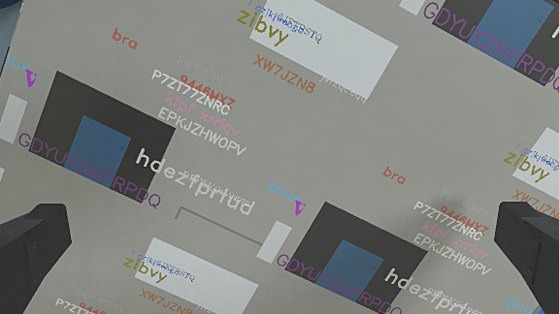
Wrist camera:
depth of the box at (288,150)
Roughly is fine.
14 cm.

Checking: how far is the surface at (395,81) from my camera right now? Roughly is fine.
14 cm.

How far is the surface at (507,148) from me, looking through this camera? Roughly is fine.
14 cm.

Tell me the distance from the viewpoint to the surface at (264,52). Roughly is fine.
13 cm.

